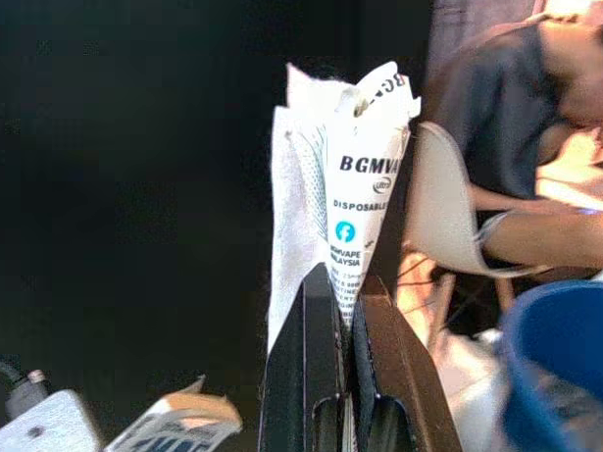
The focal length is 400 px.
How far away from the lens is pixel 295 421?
0.065m

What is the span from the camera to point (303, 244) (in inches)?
4.51

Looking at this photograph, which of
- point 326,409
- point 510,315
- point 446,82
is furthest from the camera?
point 446,82

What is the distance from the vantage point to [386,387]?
0.219 feet

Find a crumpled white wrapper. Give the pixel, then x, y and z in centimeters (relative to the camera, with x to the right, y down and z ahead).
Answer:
(346, 179), at (0.8, -0.9, 7.4)

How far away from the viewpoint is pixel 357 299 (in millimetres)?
83

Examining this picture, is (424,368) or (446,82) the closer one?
(424,368)

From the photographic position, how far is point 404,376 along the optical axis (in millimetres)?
68

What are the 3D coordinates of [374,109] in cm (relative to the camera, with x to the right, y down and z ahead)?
(1.3, -2.0, 6.9)

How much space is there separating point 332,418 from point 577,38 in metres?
1.074

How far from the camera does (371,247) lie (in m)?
0.081

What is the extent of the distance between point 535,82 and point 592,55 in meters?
0.126

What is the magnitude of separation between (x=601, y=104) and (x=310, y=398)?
108.8 cm

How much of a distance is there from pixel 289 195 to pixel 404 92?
1.85 inches

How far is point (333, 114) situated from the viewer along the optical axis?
0.070 m

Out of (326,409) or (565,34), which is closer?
(326,409)

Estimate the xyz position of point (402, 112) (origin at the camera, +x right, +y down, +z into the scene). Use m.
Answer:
(0.018, -0.020, 0.071)

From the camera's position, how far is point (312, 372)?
0.070 meters
